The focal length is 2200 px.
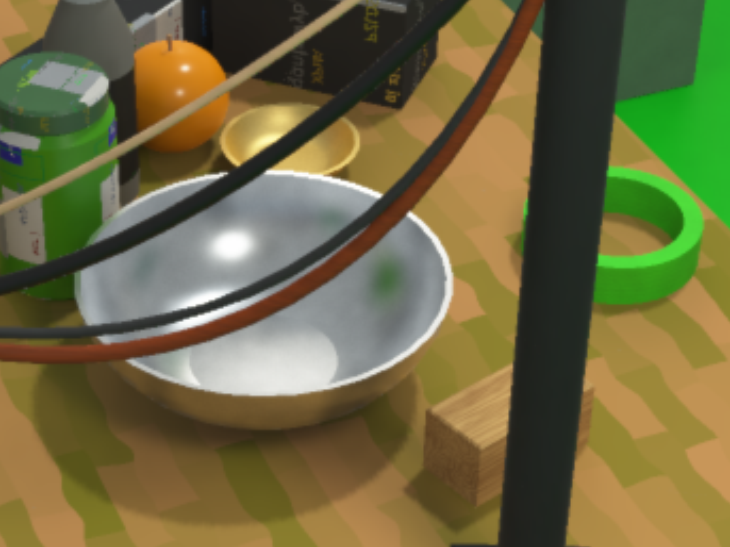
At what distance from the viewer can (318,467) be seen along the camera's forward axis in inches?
41.90

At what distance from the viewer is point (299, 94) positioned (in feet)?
4.393

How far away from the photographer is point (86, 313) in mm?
1063

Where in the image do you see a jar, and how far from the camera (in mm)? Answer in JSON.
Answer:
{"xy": [41, 143], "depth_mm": 1102}

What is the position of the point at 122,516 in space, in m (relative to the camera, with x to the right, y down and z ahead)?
(-0.115, 0.115, 1.032)

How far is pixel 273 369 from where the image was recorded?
3.667ft

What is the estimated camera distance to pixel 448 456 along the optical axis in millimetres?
1045

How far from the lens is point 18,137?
1.104 metres

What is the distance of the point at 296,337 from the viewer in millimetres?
1139

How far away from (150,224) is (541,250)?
15.1 cm

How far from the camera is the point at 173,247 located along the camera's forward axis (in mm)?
1158

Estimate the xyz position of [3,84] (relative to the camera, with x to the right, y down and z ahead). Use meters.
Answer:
(-0.184, -0.097, 1.113)
